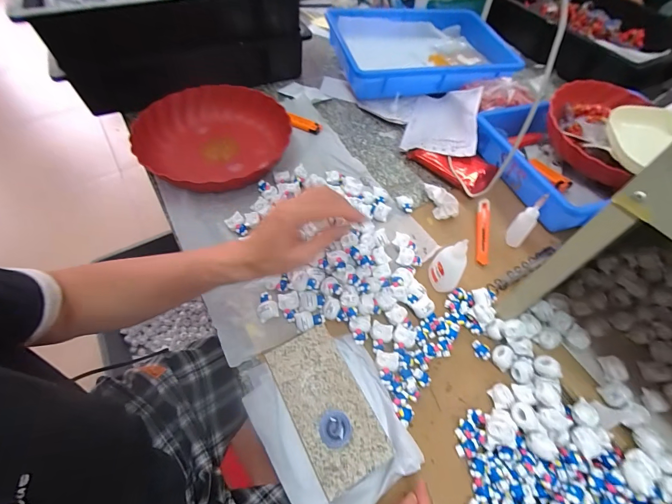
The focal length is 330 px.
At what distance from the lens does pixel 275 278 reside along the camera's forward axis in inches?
16.29

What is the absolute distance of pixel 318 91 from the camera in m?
0.675

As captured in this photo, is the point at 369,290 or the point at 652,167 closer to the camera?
the point at 652,167

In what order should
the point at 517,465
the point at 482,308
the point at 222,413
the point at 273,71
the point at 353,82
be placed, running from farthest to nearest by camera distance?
1. the point at 273,71
2. the point at 353,82
3. the point at 222,413
4. the point at 482,308
5. the point at 517,465

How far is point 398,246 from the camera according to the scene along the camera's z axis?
1.491ft

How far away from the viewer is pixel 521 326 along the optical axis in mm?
375

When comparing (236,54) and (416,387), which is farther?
(236,54)

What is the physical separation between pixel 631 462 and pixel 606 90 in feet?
2.027

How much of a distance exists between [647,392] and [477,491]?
0.211 metres

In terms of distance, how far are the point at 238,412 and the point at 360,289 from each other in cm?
32.7

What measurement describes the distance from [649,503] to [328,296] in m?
0.357

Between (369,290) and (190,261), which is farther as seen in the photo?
(369,290)

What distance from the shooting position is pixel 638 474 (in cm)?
29.3

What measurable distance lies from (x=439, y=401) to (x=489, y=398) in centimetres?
5.7

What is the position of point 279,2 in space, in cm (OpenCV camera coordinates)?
(-9.7, -43.2, 56.4)

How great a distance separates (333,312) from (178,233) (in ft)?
0.856

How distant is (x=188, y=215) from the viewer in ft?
1.610

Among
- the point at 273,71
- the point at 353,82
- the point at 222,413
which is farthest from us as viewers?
the point at 273,71

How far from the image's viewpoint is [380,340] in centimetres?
38.0

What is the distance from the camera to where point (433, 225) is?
1.644ft

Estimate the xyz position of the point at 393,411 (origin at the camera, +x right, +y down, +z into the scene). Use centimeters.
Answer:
(6.1, 16.7, 34.8)

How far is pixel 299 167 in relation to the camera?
49.9cm

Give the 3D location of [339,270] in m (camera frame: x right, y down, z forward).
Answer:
(0.004, 0.022, 0.400)
